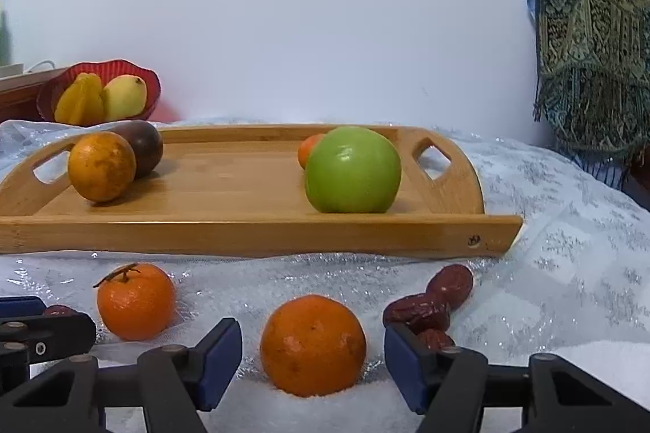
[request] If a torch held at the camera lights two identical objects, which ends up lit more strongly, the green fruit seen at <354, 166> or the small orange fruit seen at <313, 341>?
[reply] The small orange fruit
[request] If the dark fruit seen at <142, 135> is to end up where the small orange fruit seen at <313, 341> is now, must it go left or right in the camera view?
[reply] Right
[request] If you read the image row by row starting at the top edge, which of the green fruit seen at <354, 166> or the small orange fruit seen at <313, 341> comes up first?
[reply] The green fruit
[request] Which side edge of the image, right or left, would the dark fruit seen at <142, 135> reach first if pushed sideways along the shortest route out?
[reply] Left
